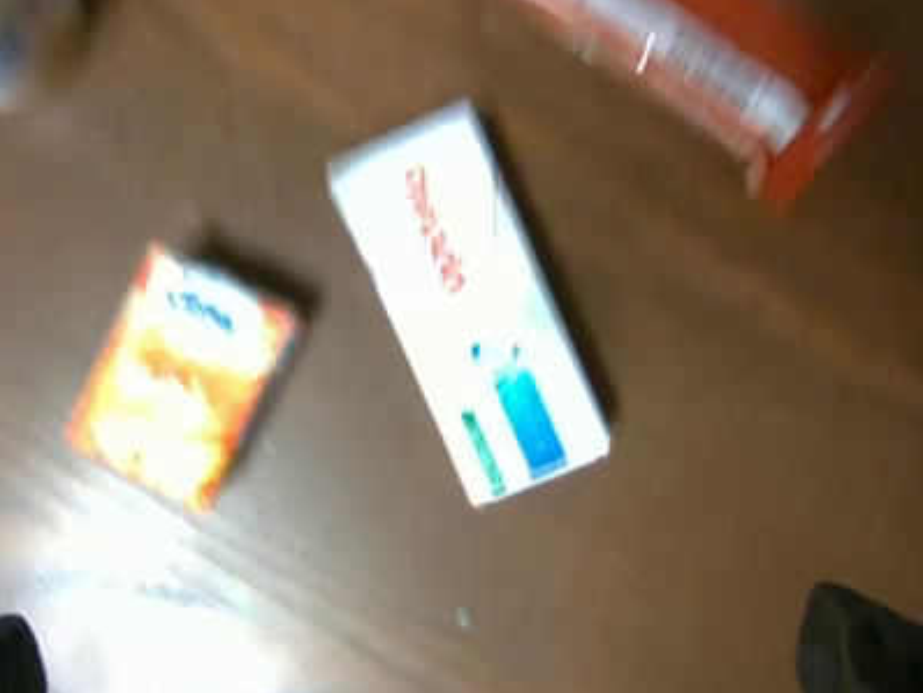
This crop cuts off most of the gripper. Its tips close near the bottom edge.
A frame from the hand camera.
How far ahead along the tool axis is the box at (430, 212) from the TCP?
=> Approx. 16.8 centimetres.
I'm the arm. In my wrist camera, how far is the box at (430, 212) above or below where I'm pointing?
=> 2.4 centimetres up.
